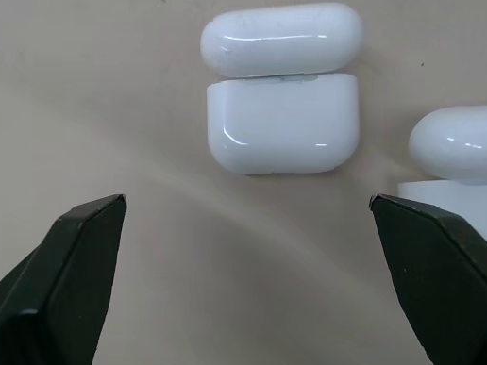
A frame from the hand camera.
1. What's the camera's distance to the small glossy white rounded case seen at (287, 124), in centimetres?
The camera is 11.0cm from the small glossy white rounded case seen at (287, 124).
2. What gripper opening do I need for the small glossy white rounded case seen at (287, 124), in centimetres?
The small glossy white rounded case seen at (287, 124): about 2.9cm.
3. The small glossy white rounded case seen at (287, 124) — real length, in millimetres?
Looks like 45mm.
